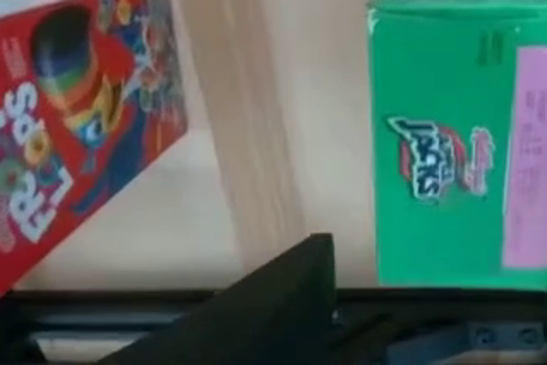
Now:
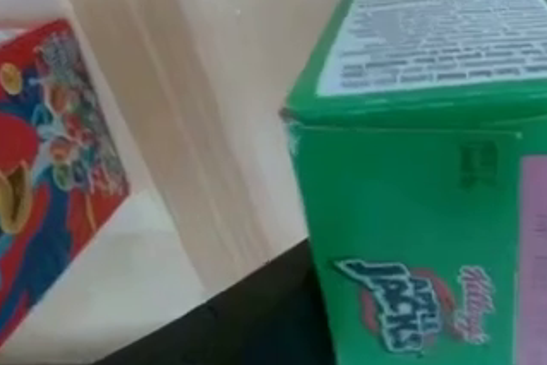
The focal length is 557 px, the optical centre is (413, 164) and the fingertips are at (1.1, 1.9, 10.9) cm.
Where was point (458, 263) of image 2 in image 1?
[472, 125]
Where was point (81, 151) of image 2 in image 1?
[160, 84]
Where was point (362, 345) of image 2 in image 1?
[396, 190]
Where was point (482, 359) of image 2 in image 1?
[481, 208]
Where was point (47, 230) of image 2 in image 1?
[129, 139]
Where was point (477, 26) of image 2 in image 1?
out of view
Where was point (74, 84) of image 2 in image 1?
[163, 29]
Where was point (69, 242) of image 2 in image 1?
[142, 154]
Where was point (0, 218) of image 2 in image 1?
[102, 117]
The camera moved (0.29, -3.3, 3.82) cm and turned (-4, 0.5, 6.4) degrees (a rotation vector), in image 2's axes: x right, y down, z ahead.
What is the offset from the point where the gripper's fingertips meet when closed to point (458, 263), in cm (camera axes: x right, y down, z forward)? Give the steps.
Match in image 1: (472, 125)
Lens distortion: small
With the camera's turn undone = (472, 125) rotated by (4, -0.5, -6.4) degrees = (461, 80)
Disparity in y = 80 - 263 = -183 px
Pixels from centre = 80 - 164 = -84 px
Depth = (focal length * move down - pixels from centre * move ahead) / disparity = (557 * (-3.3) - (-84) * 3.82) / (-183) = (-1838.1 - (-320.88)) / (-183) = -1517.22 / (-183) = 8.3 cm
Right of the camera = (x - centre x) * depth / focal length = (458 - 413) * 8.3 / 557 = 0.7 cm
Down from the camera = (y - centre y) * depth / focal length = (263 - 164) * 8.3 / 557 = 1.5 cm
From the fingertips = (right, down, depth) - fingertips = (0.7, 1.5, 8.3) - (1.1, 1.9, 10.9) = (-0.4, -0.4, -2.6) cm
Between the fingers? maybe
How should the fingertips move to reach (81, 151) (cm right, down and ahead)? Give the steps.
Match in image 1: (160, 84)
Lens distortion: small
With the camera's turn undone = (160, 84) rotated by (4, -0.5, -6.4) degrees = (142, 73)
Disparity in y = 73 - 151 = -78 px
Pixels from centre = 73 - 164 = -91 px
Depth = (focal length * move down - pixels from centre * move ahead) / disparity = (557 * (-3.3) - (-91) * 3.82) / (-78) = (-1838.1 - (-347.62)) / (-78) = -1490.48 / (-78) = 19.1 cm
Right of the camera = (x - centre x) * depth / focal length = (81 - 413) * 19.1 / 557 = -11.4 cm
Down from the camera = (y - centre y) * depth / focal length = (151 - 164) * 19.1 / 557 = -0.4 cm
From the fingertips = (right, down, depth) - fingertips = (-11.4, -0.4, 19.1) - (1.1, 1.9, 10.9) = (-12.5, -2.3, 8.2) cm
Between the fingers? no
